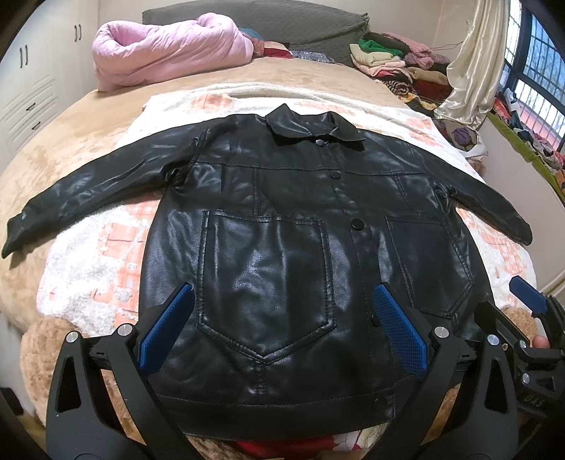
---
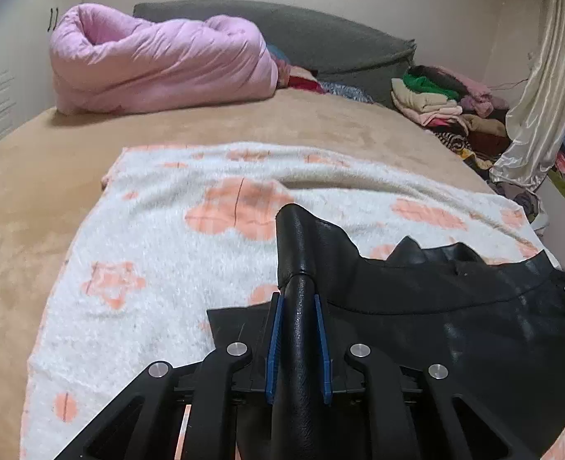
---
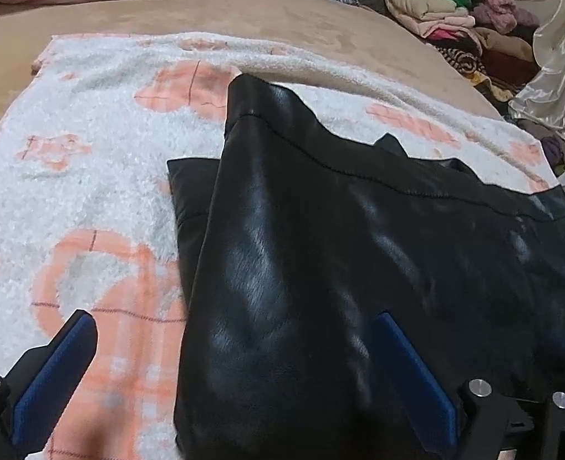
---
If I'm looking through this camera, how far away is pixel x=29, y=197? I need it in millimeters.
190
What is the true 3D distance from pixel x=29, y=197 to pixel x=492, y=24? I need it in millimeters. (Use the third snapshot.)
1986
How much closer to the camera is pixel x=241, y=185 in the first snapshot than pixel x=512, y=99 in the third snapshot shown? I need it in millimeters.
1168
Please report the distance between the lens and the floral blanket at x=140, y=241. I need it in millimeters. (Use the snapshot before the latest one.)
235
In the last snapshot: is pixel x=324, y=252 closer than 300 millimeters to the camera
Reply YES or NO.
YES
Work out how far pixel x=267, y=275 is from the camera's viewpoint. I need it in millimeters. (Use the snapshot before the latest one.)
235
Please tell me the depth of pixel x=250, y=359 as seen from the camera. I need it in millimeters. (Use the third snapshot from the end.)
163
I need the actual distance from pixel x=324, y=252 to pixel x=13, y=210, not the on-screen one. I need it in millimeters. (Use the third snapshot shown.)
205
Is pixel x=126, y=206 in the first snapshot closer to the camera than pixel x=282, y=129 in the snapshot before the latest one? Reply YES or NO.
YES
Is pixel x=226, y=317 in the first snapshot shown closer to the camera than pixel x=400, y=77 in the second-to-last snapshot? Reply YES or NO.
YES
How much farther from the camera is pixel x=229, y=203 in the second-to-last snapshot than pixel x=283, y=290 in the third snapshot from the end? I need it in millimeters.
95
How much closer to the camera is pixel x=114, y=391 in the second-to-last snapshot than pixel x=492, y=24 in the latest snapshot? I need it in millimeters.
1165
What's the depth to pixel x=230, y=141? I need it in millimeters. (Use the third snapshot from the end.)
346
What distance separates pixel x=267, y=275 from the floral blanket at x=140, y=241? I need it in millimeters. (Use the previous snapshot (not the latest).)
137
